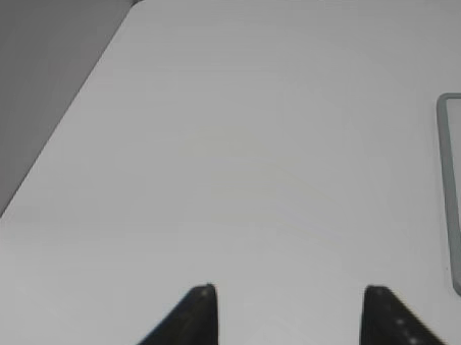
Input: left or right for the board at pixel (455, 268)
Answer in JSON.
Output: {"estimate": "right"}
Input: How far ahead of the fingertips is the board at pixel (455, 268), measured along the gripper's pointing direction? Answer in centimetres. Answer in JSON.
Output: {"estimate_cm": 23}
